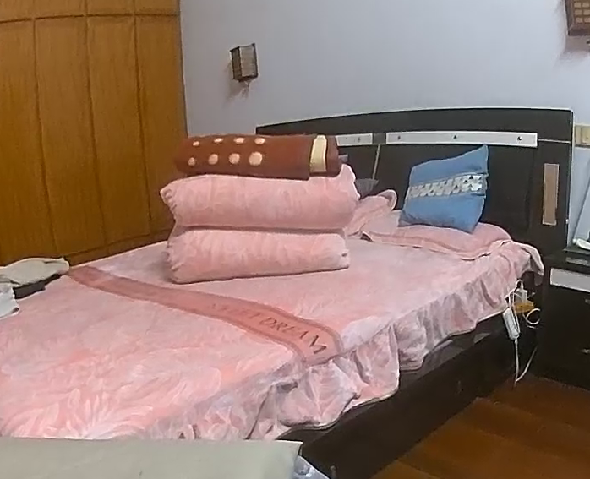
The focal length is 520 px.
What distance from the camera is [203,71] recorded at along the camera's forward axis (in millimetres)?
3749

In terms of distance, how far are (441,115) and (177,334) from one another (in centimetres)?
170.7

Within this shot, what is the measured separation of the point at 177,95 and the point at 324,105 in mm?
1479

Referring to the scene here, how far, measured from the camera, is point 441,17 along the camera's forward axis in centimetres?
232.0

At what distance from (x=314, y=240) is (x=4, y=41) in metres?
2.735

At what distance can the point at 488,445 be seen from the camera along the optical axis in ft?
4.493

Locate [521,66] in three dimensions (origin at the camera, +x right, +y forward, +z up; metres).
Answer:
(0.958, 2.067, 0.825)

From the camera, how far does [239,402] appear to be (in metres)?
0.987

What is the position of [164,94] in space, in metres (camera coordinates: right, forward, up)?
(-0.988, 3.823, 1.159)

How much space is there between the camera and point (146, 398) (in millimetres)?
896

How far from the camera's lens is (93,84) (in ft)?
11.219

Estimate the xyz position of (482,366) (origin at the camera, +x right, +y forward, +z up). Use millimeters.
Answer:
(626, 1616, -404)

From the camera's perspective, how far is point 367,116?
8.817ft

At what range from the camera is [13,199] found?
3.089m

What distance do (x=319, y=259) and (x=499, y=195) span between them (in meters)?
0.963

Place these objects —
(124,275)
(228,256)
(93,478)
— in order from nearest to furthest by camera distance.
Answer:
(93,478) < (228,256) < (124,275)

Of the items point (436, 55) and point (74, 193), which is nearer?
point (436, 55)

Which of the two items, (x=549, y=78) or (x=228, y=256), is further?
(x=549, y=78)

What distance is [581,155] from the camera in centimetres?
192.1

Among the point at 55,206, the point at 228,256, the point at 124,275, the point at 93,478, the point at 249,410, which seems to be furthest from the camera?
the point at 55,206

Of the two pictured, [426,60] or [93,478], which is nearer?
[93,478]

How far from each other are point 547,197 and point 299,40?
1.758m

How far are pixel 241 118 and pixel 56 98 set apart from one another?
129.1 cm
